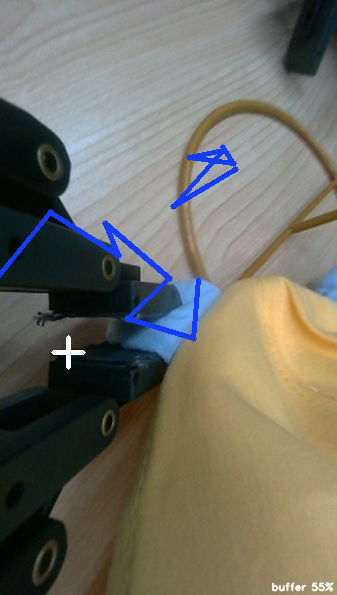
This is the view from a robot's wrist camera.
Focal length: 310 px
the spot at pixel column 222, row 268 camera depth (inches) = 6.1
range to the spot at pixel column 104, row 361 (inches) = 3.1
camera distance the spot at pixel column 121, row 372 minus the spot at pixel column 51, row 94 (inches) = -1.7
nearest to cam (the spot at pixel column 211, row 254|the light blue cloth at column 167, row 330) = light blue cloth at column 167, row 330
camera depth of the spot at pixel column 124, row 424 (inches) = 4.6
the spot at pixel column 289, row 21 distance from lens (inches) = 8.7
